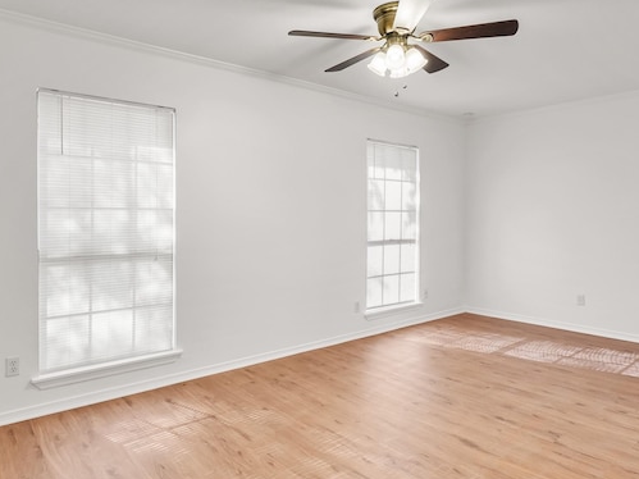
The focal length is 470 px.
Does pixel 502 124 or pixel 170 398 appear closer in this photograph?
pixel 170 398

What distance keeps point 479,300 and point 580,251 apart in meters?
1.43

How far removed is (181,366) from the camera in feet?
12.5

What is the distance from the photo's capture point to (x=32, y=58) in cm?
311

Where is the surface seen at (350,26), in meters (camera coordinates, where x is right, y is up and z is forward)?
(0.21, 1.43, 3.17)

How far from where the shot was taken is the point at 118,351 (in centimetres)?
352

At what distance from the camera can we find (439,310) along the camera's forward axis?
6177mm

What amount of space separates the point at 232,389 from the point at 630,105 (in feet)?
16.1

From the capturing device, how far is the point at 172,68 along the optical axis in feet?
12.1

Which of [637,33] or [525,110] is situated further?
[525,110]

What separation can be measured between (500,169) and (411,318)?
2251 millimetres

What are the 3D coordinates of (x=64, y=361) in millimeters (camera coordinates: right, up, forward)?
(-1781, -855, 3270)

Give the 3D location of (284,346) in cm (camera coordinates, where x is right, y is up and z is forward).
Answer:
(-33, -102, 448)

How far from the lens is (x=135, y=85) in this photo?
3.53 metres

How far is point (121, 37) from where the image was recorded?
11.1ft

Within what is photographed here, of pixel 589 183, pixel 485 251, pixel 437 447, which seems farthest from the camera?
pixel 485 251

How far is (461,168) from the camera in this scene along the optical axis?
6439 mm

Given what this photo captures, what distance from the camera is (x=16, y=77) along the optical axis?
3.05 metres

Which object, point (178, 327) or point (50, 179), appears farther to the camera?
point (178, 327)

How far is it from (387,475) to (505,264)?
4293 mm

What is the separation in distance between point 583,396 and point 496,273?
2780 mm

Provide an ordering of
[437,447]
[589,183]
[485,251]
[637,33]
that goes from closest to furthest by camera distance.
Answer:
1. [437,447]
2. [637,33]
3. [589,183]
4. [485,251]

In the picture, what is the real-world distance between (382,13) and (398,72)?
13.8 inches
